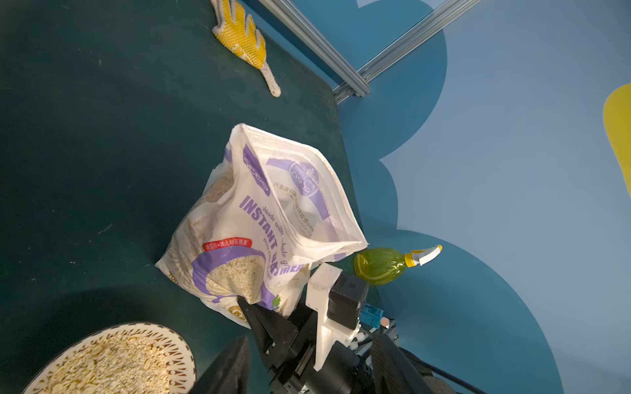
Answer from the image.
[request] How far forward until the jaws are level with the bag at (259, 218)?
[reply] 7.8 cm.
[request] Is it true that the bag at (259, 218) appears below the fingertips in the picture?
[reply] No.
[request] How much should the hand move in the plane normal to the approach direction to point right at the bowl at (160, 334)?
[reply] 13.7 cm to the left; 9.5 cm down.
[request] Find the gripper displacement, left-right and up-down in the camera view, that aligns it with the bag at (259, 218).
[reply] 3.8 cm to the left; 1.1 cm up.
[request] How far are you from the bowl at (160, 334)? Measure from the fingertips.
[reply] 18.0 cm.
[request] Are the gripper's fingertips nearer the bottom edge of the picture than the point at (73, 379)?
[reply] No.
